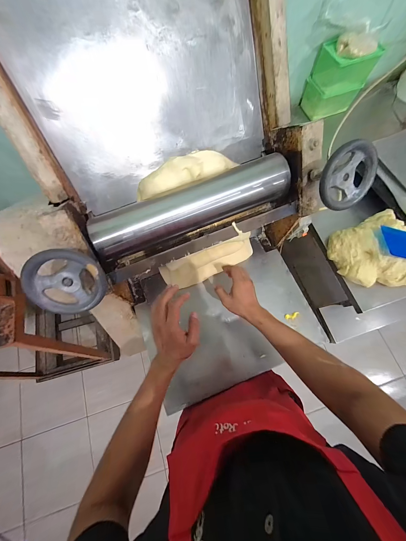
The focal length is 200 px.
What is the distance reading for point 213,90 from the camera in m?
0.50

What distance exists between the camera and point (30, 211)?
0.42 m

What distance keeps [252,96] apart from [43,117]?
0.49 metres

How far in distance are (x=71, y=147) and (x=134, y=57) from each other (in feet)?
0.77

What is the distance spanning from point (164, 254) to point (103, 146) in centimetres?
29.5

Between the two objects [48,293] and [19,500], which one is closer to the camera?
[48,293]

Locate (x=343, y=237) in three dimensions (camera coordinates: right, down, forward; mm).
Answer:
(451, -107, 656)

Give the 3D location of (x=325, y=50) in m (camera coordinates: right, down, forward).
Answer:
(0.437, -0.787, 0.731)

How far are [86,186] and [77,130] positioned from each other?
0.387 feet

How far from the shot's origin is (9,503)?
46.79 inches

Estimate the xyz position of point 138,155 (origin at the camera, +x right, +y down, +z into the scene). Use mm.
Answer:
(-162, -291, 518)

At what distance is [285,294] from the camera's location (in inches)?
28.44

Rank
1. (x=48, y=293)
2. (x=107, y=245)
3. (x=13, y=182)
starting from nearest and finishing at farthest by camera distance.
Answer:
(x=48, y=293), (x=107, y=245), (x=13, y=182)

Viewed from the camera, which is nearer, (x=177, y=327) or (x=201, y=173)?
(x=177, y=327)

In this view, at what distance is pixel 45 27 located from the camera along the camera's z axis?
0.39 m

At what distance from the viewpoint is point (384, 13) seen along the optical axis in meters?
0.71

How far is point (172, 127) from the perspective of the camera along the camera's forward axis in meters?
0.51

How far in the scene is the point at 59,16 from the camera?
1.273 feet

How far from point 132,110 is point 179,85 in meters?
0.12

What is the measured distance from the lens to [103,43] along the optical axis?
0.41m

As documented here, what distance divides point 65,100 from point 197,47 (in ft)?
1.02

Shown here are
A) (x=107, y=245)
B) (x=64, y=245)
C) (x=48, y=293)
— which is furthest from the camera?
(x=107, y=245)

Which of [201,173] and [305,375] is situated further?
[201,173]
